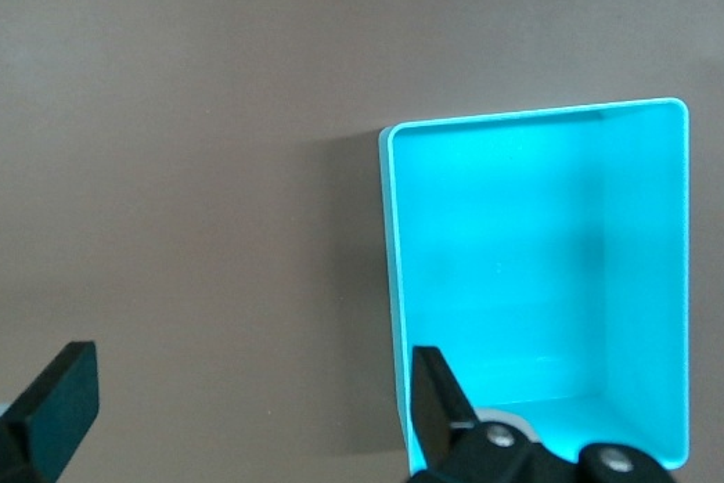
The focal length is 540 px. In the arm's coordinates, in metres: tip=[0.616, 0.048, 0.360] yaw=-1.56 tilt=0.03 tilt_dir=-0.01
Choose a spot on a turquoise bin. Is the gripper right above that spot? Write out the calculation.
Turquoise bin: pixel (537, 222)
Spot straight below the gripper: (279, 190)
Error right in the image ≈ 0.258 m
Error up in the image ≈ -0.037 m
Image right, in the arm's axes = (cos(yaw), sin(yaw)) = (cos(-1.56), sin(-1.56)) = (0.011, -1.000)
Image up, in the arm's axes = (-sin(yaw), cos(yaw)) = (1.000, 0.011)
Move = error right × image right + error up × image up = 0.258 × (0.011, -1.000) + (-0.037) × (1.000, 0.011) = (-0.034, -0.258) m
Target = tip + move = (0.616, 0.048) + (-0.034, -0.258) = (0.582, -0.210) m
Distance to move = √((-0.034)² + (-0.258)²) = 0.260 m
Lined up (within 0.02 m)? 0.260 ≥ 0.02, so no
